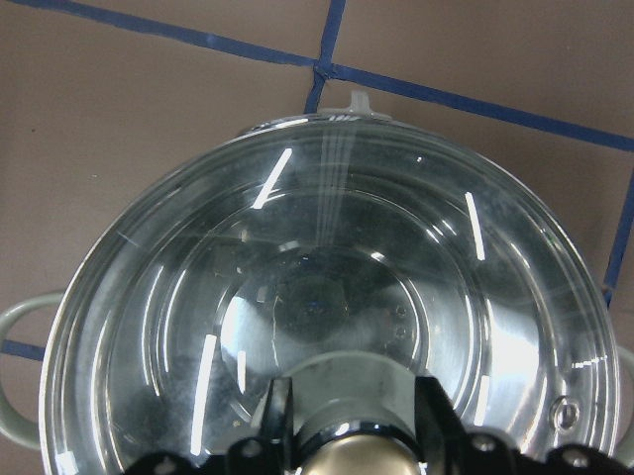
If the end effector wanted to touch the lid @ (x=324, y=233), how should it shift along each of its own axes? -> left 0.009m; up 0.052m; forward 0.071m
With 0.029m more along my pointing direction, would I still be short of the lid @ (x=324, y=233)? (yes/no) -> yes
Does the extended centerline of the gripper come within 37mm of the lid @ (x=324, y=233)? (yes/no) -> no
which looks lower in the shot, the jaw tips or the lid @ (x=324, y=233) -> the jaw tips
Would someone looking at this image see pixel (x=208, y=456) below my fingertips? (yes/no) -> yes
